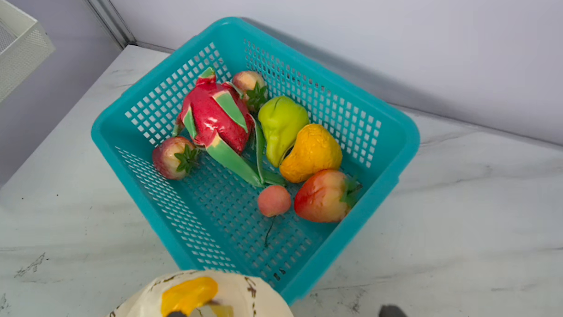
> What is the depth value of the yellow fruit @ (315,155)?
about 38.0 cm
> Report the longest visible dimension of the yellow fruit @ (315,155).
about 7.6 cm
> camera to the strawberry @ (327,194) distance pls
about 35.8 cm
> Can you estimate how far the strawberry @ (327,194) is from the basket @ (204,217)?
about 17.6 cm
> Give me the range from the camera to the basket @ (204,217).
about 42.4 cm
